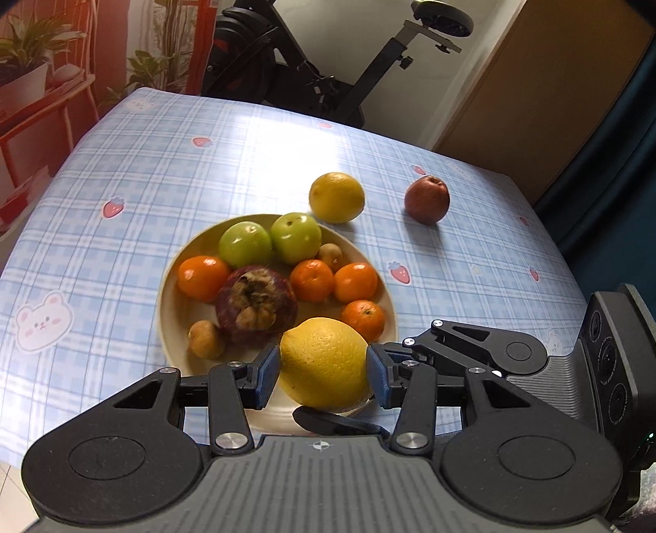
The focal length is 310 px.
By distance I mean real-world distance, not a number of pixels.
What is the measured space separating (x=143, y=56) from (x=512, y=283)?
3.135 feet

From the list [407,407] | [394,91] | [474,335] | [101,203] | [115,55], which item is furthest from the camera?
[394,91]

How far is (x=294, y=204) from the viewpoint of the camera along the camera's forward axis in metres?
0.31

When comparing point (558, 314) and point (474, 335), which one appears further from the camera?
point (558, 314)

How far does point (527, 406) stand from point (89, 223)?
32.3 centimetres

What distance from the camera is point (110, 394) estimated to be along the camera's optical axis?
0.521ft

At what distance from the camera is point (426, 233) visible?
0.36m

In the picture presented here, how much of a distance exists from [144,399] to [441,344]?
0.17 m

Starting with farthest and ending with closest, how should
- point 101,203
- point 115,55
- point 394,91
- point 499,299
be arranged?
point 394,91 > point 115,55 > point 499,299 > point 101,203

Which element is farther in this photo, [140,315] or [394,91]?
[394,91]

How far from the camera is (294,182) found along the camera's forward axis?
332mm

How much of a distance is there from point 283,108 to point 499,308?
988 mm

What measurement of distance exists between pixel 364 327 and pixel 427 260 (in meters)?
0.15

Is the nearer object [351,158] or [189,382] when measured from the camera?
[189,382]

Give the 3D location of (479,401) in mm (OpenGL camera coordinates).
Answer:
(41, -34, -70)

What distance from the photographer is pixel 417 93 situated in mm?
1001

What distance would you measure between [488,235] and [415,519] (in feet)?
1.47

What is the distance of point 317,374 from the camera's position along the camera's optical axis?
128 mm

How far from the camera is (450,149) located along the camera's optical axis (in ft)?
2.06

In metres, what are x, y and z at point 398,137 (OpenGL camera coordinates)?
(0.298, 0.567, -1.152)

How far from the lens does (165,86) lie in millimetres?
694

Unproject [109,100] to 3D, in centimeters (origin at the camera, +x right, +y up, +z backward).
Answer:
(-54.6, 44.0, -53.5)

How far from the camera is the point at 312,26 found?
897mm
